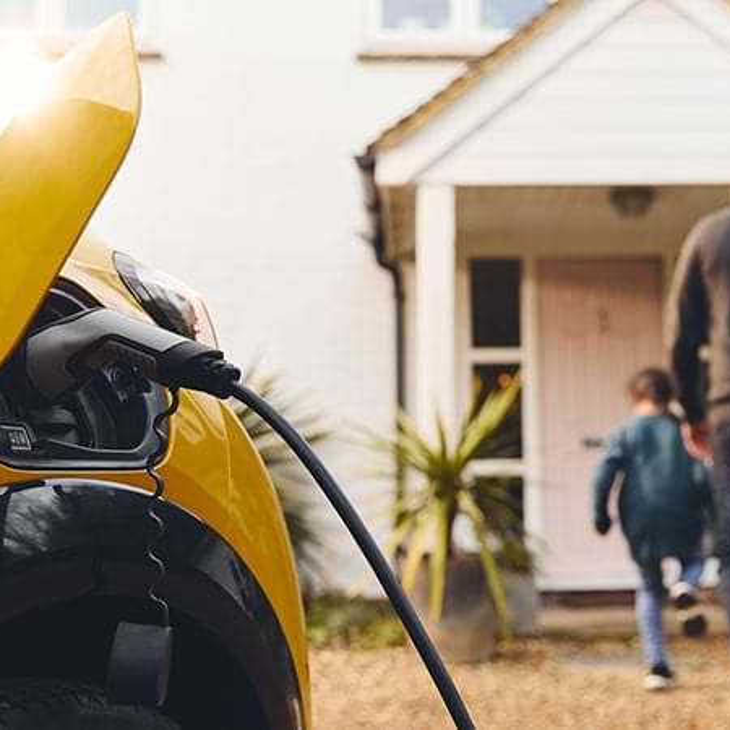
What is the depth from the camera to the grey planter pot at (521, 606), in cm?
646.9
